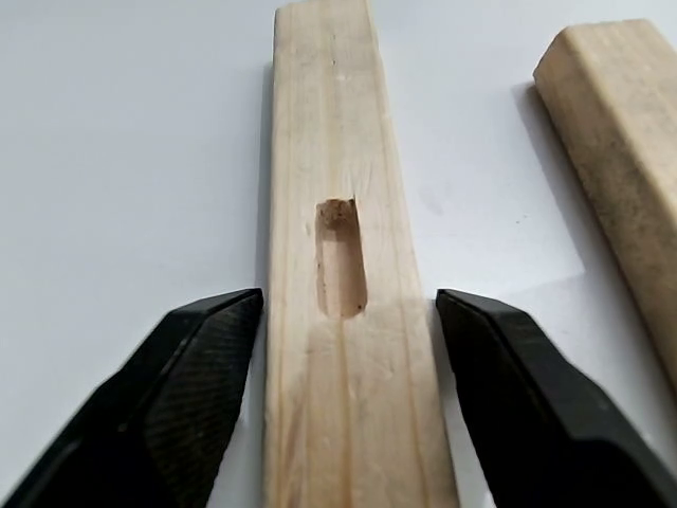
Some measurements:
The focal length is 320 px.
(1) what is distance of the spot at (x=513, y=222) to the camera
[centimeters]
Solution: 11.0 centimeters
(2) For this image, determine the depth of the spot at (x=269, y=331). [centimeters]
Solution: 7.9 centimeters
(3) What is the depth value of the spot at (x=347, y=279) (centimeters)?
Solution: 8.9 centimeters
